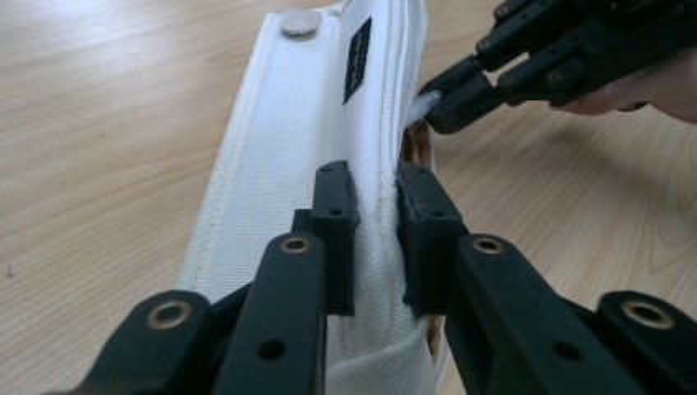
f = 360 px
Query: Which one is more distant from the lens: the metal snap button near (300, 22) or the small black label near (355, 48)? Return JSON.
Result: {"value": "metal snap button"}
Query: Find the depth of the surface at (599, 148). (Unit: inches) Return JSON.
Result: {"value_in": 10.6}
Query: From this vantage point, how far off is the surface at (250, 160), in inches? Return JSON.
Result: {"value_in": 7.5}
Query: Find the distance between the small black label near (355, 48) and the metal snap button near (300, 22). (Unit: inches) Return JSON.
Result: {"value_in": 4.4}
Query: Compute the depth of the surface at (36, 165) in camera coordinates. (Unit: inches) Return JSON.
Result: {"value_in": 6.9}
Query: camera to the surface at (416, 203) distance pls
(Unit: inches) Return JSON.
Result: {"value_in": 3.5}
